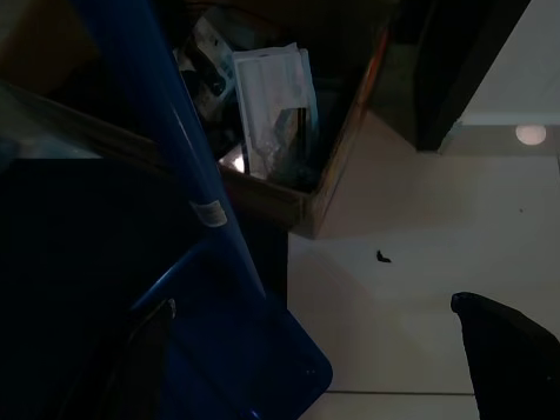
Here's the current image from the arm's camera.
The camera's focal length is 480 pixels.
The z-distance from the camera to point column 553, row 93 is 60 centimeters.
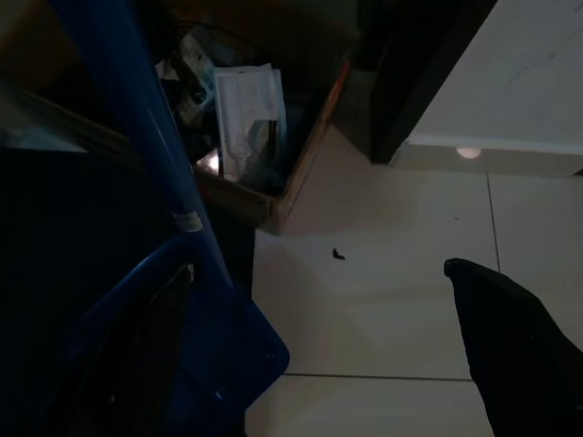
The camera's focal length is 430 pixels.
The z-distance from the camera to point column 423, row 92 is 55 centimeters.
